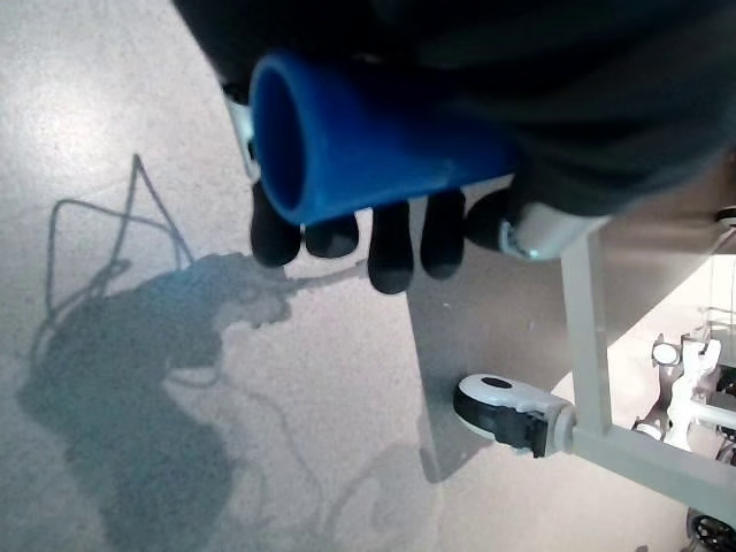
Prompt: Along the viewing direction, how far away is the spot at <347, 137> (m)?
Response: 0.065m

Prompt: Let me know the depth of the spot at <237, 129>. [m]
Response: 0.103m

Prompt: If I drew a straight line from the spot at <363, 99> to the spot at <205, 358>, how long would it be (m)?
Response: 0.356m

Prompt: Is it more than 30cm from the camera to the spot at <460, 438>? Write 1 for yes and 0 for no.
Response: 1

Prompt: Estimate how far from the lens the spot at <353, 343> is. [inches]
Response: 18.0in

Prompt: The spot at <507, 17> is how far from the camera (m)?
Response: 0.049m

